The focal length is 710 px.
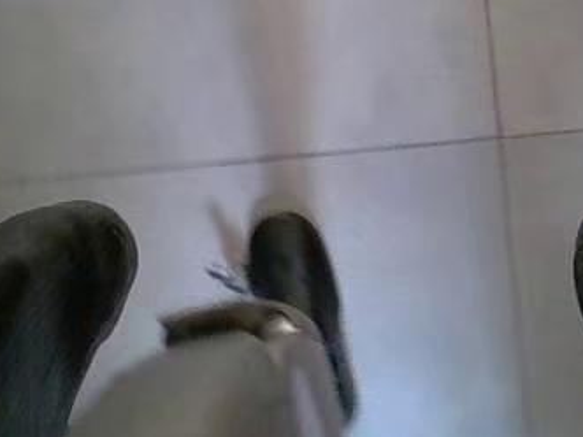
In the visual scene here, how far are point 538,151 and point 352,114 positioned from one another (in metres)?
0.163

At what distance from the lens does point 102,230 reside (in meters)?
0.095

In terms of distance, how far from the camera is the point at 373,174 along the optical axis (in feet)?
2.046

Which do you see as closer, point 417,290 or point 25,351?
point 25,351

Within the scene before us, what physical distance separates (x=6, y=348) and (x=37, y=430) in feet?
0.048

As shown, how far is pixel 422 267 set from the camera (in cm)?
62.8

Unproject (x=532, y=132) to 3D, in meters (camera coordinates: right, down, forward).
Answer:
(0.209, -0.074, 0.606)

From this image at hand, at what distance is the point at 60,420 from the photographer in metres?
0.089

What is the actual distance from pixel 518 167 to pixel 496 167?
0.064ft

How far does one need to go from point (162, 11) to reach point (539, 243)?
390 millimetres

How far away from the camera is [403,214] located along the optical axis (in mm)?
625

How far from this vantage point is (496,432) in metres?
0.638

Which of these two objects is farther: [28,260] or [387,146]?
[387,146]

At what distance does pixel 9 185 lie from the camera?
26.06 inches

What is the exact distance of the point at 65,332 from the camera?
0.283 feet

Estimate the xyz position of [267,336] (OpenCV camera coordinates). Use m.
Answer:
(-0.011, 0.058, 0.359)

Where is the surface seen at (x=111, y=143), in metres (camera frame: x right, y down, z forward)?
(-0.164, -0.069, 0.646)

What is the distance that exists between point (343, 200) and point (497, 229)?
0.446ft

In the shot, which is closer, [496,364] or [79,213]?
[79,213]

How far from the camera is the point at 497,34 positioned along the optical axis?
602 mm

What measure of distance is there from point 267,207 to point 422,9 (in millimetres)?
221
